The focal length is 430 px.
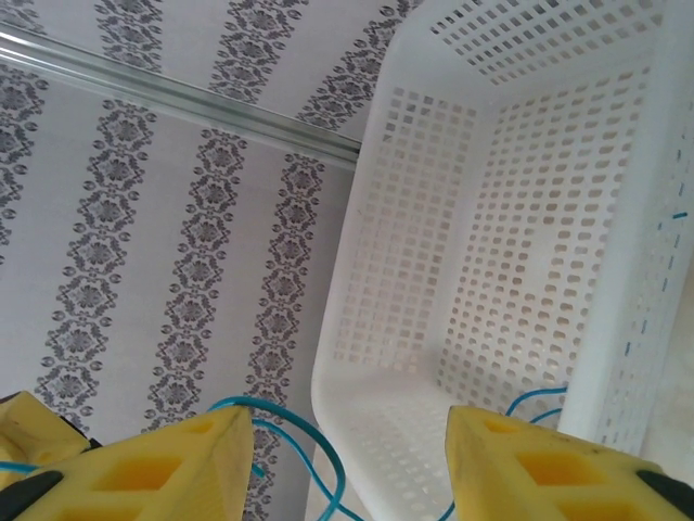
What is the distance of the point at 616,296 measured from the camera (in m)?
0.146

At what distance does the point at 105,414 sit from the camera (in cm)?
57.4

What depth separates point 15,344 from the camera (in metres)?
0.538

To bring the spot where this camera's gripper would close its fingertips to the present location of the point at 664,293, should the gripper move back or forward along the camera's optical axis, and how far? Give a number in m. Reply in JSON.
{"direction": "forward", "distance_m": 0.108}

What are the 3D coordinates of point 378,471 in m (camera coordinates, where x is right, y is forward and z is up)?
(0.021, 0.279, -0.136)

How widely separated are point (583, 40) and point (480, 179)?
13.0 cm

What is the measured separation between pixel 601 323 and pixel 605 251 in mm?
26

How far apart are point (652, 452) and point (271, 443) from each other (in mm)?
550

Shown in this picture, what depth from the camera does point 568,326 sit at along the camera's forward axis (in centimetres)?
27.3

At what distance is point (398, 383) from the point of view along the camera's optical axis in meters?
0.387

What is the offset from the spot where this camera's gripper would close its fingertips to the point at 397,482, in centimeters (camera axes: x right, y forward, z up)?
(3.1, 17.4, -10.2)

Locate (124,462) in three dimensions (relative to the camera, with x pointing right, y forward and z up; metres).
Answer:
(-0.037, 0.070, -0.033)

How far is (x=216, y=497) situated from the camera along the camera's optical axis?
72mm

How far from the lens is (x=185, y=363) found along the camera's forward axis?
2.031ft

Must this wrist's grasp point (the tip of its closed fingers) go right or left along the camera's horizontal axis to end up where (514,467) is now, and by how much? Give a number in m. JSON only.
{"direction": "right", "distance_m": 0.025}

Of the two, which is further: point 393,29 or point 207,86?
point 207,86

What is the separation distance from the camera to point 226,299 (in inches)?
25.49

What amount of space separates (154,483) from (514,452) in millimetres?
62

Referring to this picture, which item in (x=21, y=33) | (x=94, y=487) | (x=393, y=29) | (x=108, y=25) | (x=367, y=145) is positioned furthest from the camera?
(x=21, y=33)

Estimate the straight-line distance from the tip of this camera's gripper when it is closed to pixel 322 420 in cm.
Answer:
27.5

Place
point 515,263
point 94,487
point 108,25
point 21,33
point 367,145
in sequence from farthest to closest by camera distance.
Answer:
1. point 21,33
2. point 108,25
3. point 367,145
4. point 515,263
5. point 94,487

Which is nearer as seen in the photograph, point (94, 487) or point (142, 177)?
point (94, 487)

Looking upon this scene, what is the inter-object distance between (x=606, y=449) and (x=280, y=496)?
0.693m

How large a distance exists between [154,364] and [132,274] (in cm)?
13.1

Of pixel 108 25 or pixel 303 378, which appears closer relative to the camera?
pixel 108 25

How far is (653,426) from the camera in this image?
0.222 meters

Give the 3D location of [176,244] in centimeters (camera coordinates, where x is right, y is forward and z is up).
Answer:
(-25.0, 62.3, 3.0)
